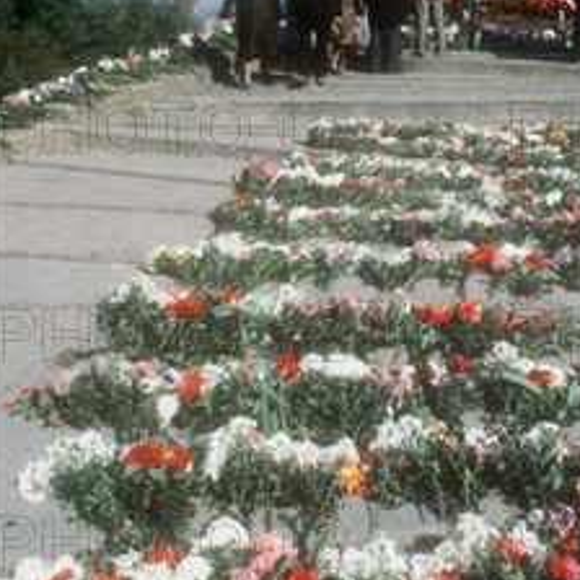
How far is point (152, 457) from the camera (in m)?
3.53
